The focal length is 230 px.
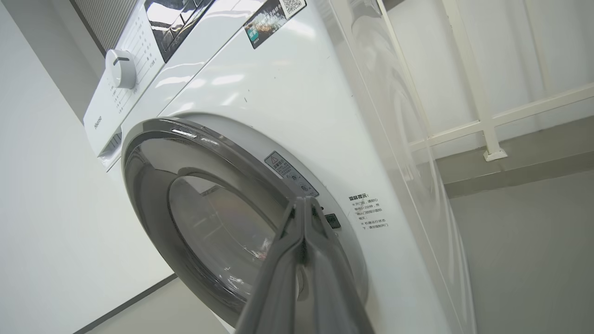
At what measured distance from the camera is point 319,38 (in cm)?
18.5

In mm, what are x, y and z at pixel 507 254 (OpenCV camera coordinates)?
(596, 248, 622)

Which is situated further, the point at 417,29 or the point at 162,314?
the point at 162,314

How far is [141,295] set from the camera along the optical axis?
1427mm

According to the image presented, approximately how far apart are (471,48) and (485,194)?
55.4 centimetres

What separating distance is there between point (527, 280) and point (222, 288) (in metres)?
0.73

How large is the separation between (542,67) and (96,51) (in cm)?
186.2

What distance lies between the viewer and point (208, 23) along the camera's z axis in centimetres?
23.4

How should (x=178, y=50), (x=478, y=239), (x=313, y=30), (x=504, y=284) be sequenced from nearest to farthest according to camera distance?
(x=313, y=30) < (x=178, y=50) < (x=504, y=284) < (x=478, y=239)

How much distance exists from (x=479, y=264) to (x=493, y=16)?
2.734ft

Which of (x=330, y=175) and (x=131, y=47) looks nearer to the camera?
(x=330, y=175)

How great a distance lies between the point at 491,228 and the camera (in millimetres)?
724

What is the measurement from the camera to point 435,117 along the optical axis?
0.96 m

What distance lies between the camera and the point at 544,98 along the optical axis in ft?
2.56

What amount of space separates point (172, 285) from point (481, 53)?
2.01 m

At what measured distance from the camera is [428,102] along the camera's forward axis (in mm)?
948

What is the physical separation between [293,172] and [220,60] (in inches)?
5.71

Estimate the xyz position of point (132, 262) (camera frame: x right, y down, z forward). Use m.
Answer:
(-1.057, 0.613, 1.422)

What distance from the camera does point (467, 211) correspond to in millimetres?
834

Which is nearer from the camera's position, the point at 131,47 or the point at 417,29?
the point at 131,47

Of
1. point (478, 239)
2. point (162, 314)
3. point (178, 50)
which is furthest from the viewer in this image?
point (162, 314)

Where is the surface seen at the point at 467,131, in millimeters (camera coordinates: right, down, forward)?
(692, -148, 910)

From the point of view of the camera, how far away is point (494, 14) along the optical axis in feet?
2.46
